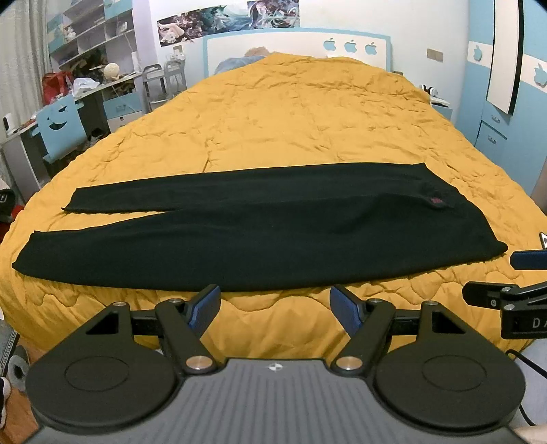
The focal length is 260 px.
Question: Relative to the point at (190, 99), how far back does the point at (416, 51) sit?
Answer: 18.9 inches

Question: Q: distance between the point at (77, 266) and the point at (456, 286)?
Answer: 22.5 inches

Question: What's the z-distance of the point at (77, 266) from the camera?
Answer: 12.7 inches

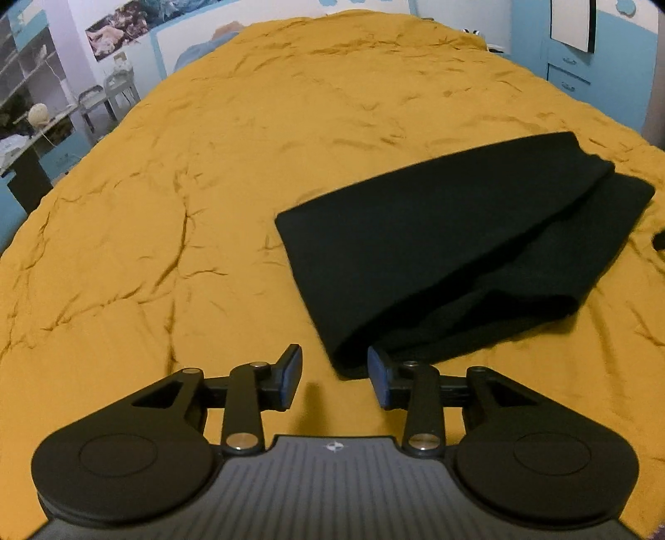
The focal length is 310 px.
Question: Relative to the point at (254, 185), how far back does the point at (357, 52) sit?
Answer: 20.9 inches

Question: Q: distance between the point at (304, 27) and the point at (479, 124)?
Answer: 45.1 inches

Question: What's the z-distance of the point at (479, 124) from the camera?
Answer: 17.1 inches

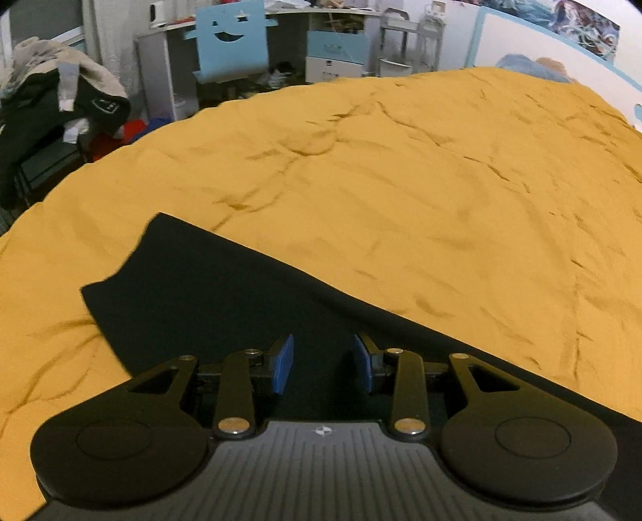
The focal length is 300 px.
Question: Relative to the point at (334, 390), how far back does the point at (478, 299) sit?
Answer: 3.3 inches

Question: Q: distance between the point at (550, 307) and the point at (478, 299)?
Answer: 3.8 inches

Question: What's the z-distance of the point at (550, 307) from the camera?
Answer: 9.3 inches

